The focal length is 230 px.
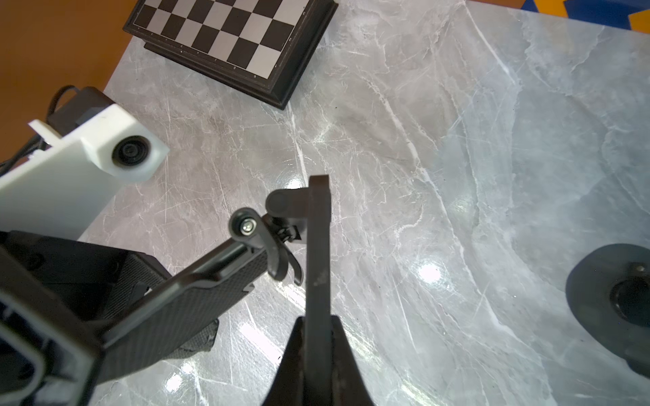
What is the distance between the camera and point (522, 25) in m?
0.25

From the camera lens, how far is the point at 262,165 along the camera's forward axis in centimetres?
30.4

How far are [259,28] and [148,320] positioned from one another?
327 mm

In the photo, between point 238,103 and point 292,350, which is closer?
point 292,350

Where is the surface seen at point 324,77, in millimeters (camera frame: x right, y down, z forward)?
(9, -149, 301)

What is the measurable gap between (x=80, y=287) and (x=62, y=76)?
511mm

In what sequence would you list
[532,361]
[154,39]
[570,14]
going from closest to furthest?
[532,361] < [570,14] < [154,39]

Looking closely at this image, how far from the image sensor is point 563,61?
23.1 centimetres

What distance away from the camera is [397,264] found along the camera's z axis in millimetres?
240

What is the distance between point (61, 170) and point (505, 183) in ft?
1.08

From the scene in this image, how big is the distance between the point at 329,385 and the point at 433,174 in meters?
0.23

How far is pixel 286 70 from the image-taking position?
0.922 feet

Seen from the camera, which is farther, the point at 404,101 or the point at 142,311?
the point at 404,101

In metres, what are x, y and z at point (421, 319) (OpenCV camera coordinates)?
(0.103, 0.113, 0.226)

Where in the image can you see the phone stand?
(318, 246)

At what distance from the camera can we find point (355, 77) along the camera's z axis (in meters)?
0.29

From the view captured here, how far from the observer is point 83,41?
420mm

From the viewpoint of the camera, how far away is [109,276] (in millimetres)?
144
